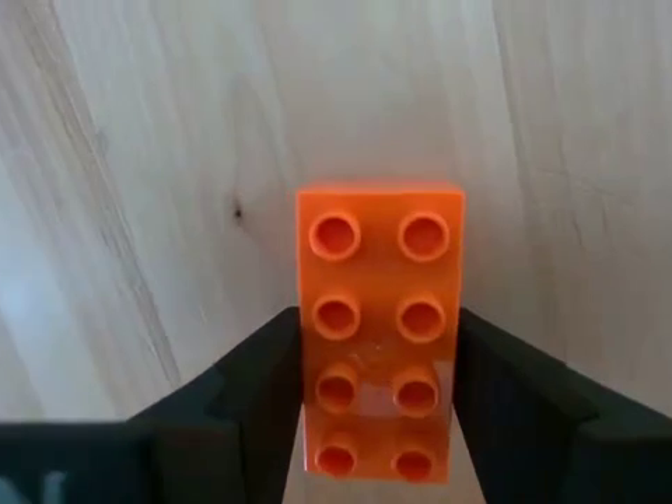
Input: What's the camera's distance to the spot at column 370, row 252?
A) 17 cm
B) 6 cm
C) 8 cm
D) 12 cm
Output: C
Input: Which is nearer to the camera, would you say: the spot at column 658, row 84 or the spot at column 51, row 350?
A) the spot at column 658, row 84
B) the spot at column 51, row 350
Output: A
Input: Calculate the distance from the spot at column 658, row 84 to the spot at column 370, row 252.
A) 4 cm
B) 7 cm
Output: B
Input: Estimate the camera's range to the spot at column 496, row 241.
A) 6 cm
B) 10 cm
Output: B
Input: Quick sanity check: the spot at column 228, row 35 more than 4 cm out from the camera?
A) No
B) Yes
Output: B
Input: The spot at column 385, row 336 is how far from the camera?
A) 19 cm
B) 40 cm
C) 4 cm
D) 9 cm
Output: D
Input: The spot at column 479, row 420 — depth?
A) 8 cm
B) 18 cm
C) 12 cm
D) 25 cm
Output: A
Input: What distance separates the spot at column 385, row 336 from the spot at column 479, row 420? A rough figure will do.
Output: 2 cm
